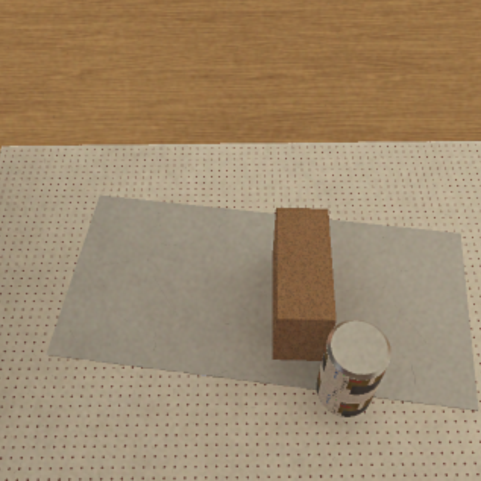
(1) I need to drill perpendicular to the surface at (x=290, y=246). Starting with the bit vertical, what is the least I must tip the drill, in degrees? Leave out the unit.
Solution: 0
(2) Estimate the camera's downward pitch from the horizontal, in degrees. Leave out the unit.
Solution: 57
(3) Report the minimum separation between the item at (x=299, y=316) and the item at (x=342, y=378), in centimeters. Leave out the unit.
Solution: 0.7
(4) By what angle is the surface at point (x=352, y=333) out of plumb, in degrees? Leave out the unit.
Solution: 90
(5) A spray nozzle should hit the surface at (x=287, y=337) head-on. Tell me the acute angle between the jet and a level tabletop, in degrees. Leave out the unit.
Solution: 0
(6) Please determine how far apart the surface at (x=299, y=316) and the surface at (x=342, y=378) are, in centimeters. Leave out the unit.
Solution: 7.8
